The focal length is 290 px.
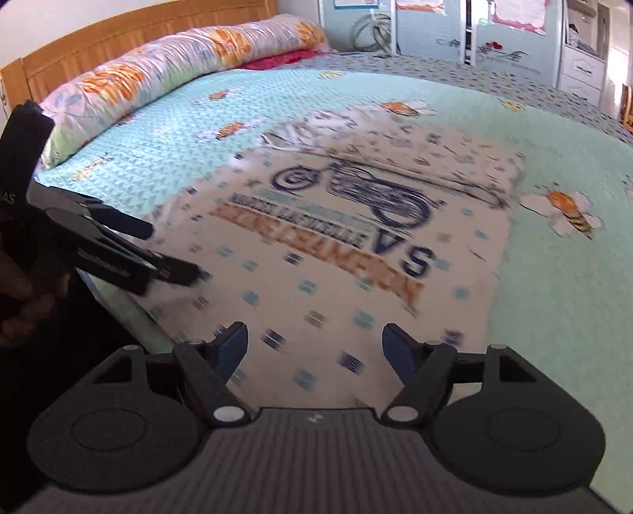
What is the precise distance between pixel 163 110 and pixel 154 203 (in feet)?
2.058

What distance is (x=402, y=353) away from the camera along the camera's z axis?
0.109 meters

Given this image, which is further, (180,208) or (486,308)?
(180,208)

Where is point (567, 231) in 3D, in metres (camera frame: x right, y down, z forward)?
(0.274, -0.029, 0.238)

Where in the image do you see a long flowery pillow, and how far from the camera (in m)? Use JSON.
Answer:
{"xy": [166, 79], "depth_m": 0.823}

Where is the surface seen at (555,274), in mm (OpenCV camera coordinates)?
(211, 15, 200)

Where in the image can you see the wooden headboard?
[131,35]

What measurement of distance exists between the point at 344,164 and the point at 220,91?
728 millimetres

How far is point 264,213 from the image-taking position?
0.952ft

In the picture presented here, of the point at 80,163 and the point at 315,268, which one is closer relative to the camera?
the point at 315,268

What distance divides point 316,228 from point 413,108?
0.437 m

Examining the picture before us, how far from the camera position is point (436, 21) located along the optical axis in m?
1.628

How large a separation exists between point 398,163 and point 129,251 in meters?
0.304

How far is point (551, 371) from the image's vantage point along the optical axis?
0.143m

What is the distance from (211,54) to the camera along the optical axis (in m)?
0.928

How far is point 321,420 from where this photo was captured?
0.055 m

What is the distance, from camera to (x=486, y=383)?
62mm

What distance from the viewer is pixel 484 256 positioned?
0.222 m

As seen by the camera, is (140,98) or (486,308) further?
(140,98)
